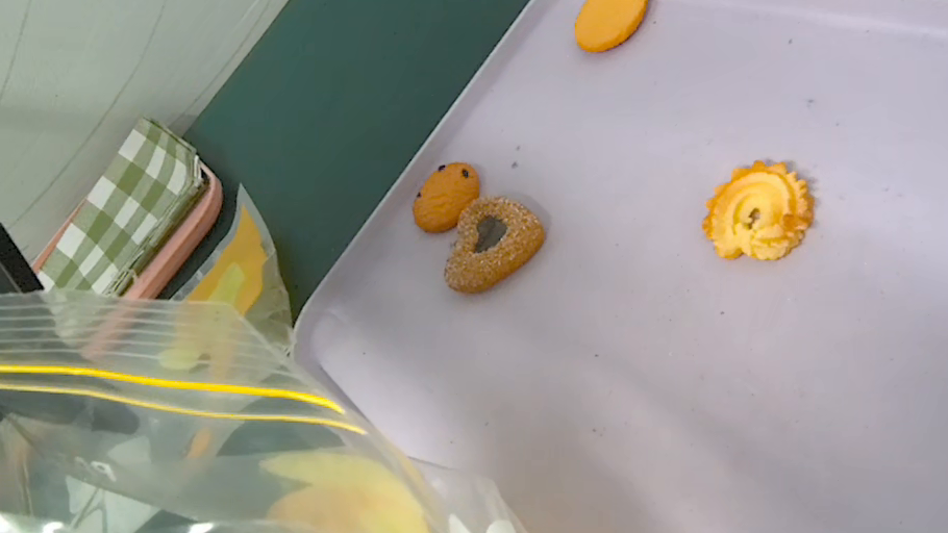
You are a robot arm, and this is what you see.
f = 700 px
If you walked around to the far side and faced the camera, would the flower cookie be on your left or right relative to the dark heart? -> left
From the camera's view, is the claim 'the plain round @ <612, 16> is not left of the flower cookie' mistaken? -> yes
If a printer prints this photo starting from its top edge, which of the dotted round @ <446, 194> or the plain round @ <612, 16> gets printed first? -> the plain round
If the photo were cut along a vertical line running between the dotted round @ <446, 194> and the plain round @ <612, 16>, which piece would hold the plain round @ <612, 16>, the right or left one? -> right
